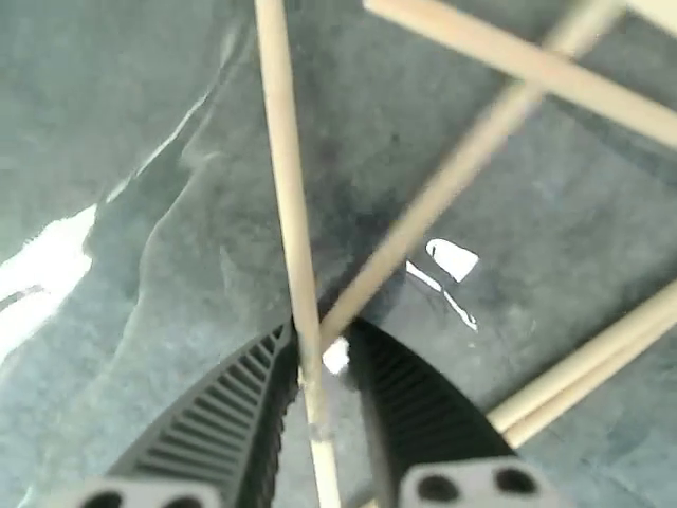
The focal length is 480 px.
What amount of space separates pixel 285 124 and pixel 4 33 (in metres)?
0.057

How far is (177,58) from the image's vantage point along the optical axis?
0.095 metres

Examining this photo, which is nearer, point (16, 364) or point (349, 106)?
point (349, 106)

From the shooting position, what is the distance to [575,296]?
12.2 cm

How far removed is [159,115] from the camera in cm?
10.0

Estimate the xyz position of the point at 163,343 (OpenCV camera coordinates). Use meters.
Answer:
(-0.045, 0.023, 0.125)

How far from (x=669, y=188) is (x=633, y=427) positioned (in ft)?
0.245

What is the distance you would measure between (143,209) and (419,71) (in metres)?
0.067

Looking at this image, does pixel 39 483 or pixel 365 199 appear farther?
pixel 39 483

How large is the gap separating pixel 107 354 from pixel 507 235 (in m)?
0.106

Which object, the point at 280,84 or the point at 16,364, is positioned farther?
the point at 16,364

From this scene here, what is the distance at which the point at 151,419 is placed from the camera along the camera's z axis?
136 millimetres

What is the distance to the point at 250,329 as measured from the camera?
124 mm

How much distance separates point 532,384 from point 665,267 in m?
0.045

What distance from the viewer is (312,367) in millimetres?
122

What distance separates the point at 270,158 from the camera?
4.11 inches

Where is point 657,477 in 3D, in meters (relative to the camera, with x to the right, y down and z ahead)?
(0.103, 0.072, 0.152)

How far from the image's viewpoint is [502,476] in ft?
0.244

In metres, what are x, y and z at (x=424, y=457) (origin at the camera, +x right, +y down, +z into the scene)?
(0.015, 0.035, 0.082)

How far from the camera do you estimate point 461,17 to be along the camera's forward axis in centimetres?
9.2

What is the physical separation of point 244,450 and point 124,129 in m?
0.069
